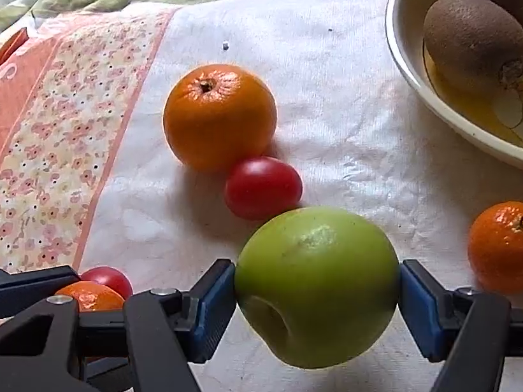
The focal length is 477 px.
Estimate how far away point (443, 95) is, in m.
0.229
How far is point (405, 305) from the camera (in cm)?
12.4
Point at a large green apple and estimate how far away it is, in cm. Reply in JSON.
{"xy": [317, 284], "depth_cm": 11.8}
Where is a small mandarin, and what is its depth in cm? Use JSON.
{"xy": [512, 246], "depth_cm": 16.4}
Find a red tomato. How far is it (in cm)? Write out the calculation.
Position in the image: (264, 187)
Opposite edges: (226, 203), (297, 171)
Apparent size = √((297 − 226)² + (203 − 171)²) = 78 px
Physical size ≈ 3.5 cm
Distance = focal length × physical size / apparent size = 477 × 3.5 / 78 = 21.4 cm
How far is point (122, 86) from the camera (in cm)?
30.3
